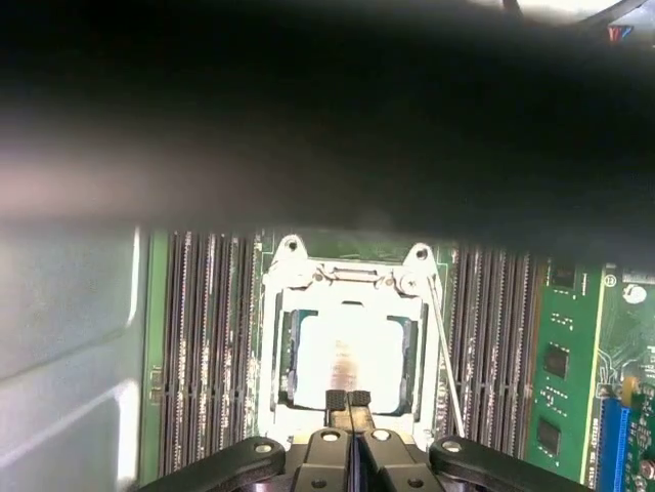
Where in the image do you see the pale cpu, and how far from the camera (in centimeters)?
[348, 349], 16.8 centimeters

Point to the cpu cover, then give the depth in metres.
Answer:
(271, 349), 0.175 metres

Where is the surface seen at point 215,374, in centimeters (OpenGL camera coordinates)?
(-4.8, -5.4, -17.6)

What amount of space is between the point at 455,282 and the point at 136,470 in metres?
0.16

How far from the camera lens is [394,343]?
16.8cm

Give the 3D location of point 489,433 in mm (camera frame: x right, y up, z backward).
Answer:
(71, -79, -174)

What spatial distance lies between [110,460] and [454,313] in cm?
15.7

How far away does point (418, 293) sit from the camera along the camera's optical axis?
0.562ft

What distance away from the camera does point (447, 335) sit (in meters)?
0.17

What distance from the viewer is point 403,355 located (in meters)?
0.17

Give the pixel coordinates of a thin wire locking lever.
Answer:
[442,338]

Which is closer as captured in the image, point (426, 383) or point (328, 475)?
point (328, 475)

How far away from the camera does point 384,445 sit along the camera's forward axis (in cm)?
14.6

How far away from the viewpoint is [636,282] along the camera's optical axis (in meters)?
0.17

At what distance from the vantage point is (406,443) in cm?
14.7

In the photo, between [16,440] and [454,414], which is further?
[454,414]

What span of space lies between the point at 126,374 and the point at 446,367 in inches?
5.34

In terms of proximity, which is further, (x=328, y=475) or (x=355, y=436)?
(x=355, y=436)

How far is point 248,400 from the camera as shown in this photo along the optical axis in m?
0.18

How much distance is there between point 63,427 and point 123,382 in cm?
3.6
